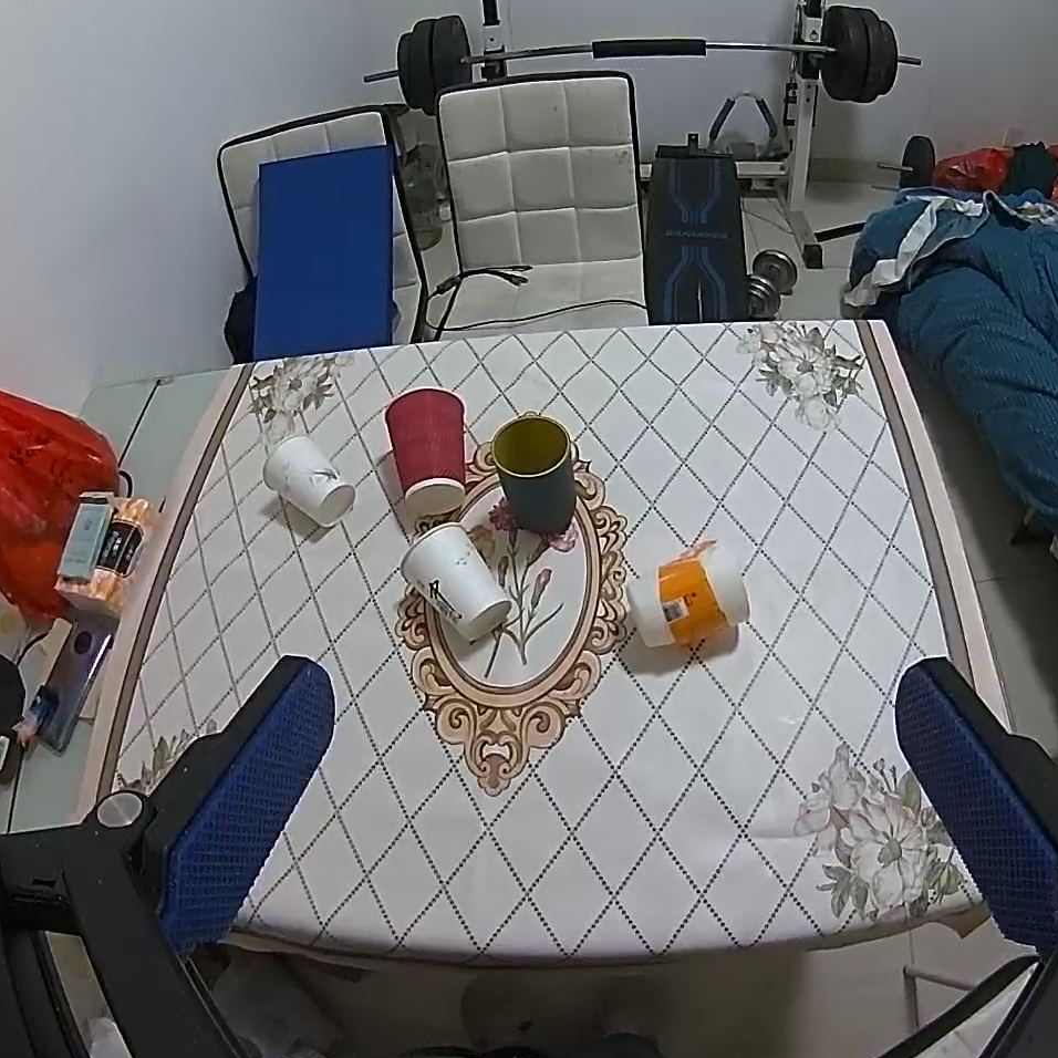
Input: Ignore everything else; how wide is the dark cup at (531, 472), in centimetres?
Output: About 6.6 centimetres
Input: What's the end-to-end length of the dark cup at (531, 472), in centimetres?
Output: About 11.9 centimetres
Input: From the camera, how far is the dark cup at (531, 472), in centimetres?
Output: About 64.2 centimetres
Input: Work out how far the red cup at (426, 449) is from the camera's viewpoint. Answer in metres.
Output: About 0.668 metres
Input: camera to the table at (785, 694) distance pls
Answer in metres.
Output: About 0.562 metres
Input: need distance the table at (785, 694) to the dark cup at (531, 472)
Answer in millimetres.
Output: About 310 millimetres
